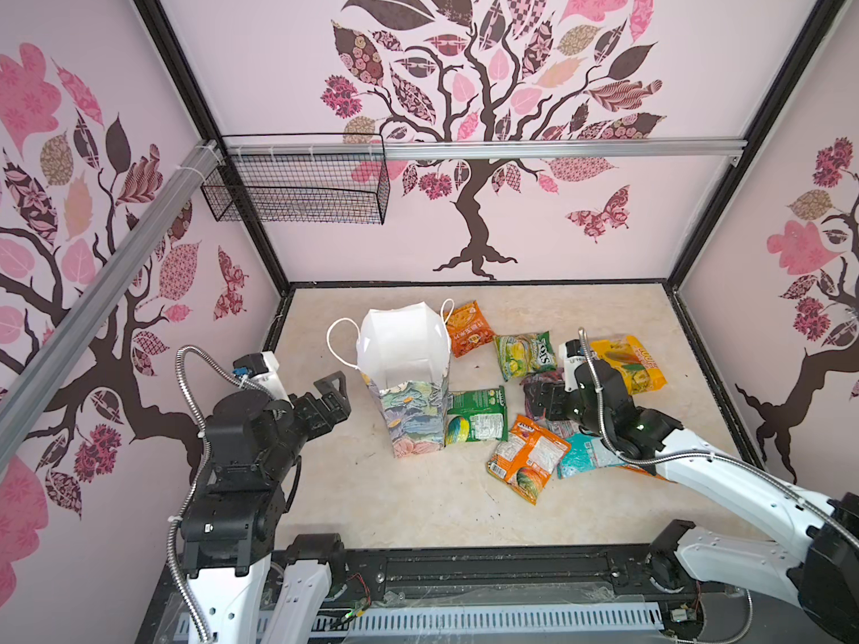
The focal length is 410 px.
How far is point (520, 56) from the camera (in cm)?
81.6
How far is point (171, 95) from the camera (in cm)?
80.0
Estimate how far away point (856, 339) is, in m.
0.716
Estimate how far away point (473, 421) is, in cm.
91.5
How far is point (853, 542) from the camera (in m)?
0.403
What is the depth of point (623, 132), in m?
0.943
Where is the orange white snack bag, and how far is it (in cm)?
(526, 459), 86.0 cm
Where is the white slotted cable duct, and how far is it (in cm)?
(634, 613), 72.2 cm
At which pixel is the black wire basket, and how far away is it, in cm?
(328, 188), 81.4 cm
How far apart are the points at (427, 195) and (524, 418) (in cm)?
60.7
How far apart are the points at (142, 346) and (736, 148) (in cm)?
128.8
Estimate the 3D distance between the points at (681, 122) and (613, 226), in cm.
30.0
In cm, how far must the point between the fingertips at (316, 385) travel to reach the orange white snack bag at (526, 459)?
45.6
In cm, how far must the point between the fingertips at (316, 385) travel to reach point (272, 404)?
20.5
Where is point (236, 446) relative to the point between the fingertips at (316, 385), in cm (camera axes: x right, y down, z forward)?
-0.2, 2.8, -23.1
